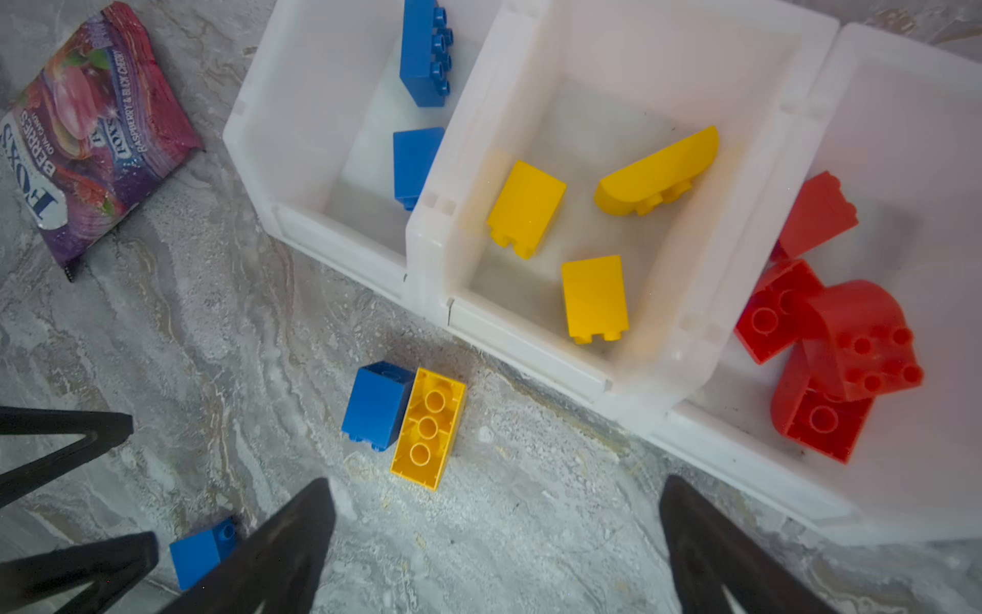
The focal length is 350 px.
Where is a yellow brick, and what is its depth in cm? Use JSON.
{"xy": [428, 428], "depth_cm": 21.5}
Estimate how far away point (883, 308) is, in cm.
15.9
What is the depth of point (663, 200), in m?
0.203
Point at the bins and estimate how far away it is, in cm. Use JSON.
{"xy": [340, 250], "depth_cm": 20.6}
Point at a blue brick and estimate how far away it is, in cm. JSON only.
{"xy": [375, 403], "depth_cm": 21.0}
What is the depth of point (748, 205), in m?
0.137
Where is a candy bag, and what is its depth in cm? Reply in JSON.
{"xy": [94, 128], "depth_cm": 24.6}
